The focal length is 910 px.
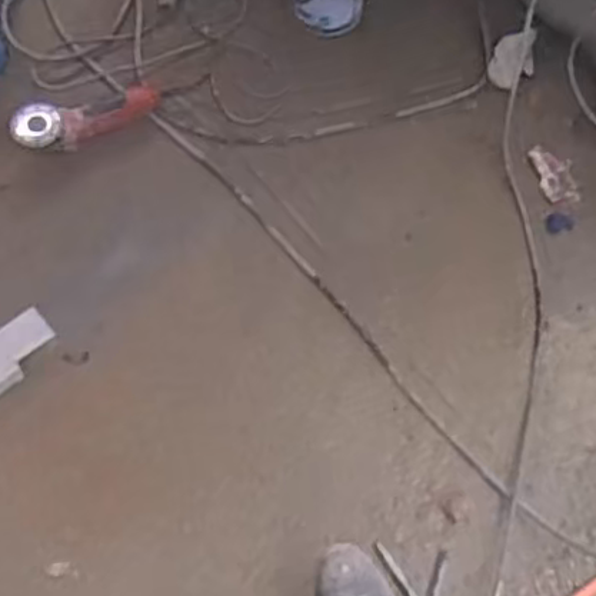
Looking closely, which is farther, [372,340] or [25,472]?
[372,340]

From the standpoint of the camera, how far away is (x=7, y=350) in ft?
5.27

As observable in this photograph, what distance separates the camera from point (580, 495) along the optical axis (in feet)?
5.17

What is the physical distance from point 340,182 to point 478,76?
389mm

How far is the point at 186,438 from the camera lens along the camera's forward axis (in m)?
1.60

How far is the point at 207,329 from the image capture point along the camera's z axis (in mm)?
1678

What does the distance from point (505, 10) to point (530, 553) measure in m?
1.11

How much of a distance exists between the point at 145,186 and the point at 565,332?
0.85 meters

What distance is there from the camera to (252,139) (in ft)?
6.04

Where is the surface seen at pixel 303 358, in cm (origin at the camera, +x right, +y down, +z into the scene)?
(1.0, 10.9, 165.2)

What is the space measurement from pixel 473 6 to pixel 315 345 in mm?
821

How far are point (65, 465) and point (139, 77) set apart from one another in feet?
2.71

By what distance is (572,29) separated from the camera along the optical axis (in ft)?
5.92

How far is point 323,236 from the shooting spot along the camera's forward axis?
1.76 m

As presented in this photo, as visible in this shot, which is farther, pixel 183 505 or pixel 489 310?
pixel 489 310

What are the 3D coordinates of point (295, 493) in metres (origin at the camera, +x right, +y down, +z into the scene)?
(-0.005, 0.335, 1.548)

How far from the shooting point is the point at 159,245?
1.74 meters

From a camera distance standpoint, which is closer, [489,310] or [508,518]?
[508,518]

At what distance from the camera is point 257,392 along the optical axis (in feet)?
5.34

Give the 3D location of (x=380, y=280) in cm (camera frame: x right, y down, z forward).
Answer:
(15.8, -3.3, 173.8)

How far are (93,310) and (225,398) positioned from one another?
29.6 centimetres
